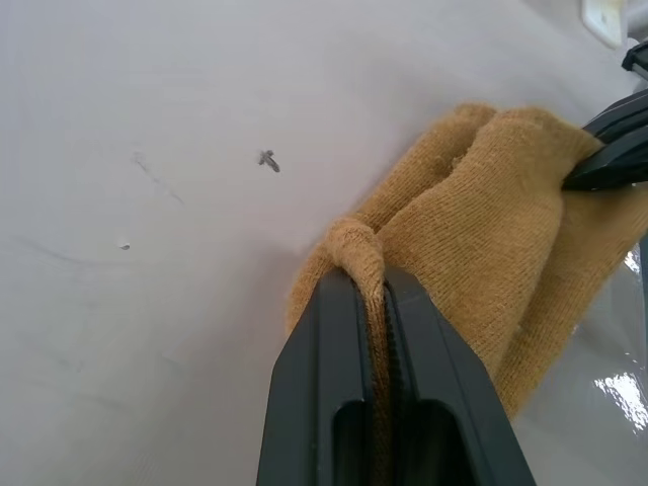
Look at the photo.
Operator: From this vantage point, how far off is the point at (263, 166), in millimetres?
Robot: 128 mm
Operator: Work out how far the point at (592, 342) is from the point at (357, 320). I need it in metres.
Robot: 0.133 m
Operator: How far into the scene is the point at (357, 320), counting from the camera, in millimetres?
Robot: 72 mm
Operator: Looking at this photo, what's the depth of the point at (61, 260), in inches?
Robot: 3.6 in
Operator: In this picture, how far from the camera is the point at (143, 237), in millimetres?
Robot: 102 mm
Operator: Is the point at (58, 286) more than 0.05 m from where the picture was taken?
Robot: yes
